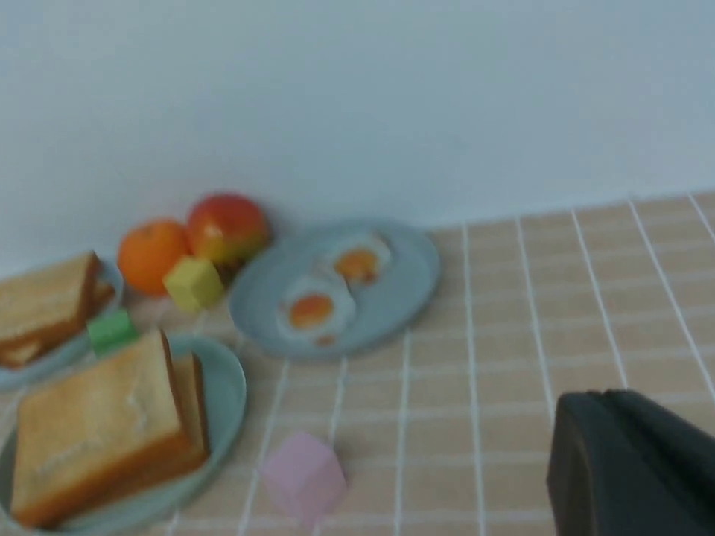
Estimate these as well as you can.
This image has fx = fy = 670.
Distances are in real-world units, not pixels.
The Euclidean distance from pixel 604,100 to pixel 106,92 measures 43.1 cm.
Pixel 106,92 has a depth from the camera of 60.7 cm.
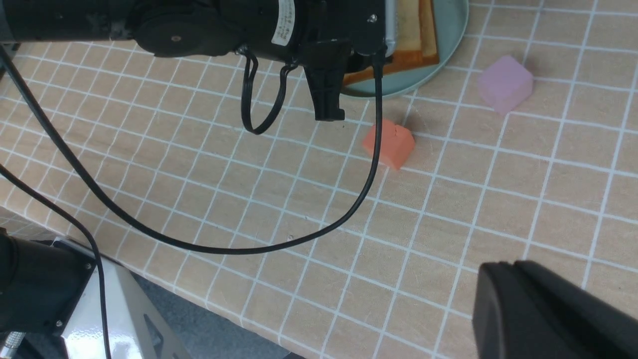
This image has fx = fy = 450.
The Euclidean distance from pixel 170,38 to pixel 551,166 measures 33.4 cm.
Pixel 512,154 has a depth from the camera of 42.6 cm.
